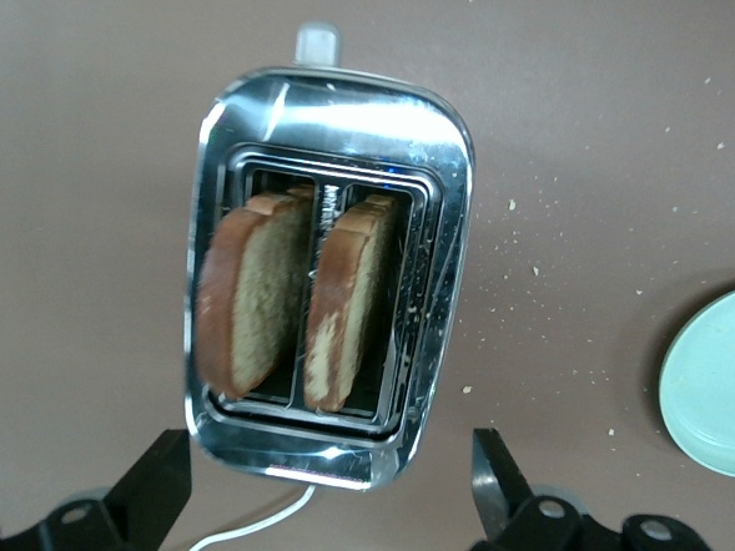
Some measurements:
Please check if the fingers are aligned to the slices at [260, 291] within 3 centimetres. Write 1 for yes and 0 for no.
0
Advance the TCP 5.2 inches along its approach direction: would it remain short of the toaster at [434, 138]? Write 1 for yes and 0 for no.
0
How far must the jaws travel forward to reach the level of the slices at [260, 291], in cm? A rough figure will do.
around 9 centimetres
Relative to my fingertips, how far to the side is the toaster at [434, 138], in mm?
right: 47 millimetres
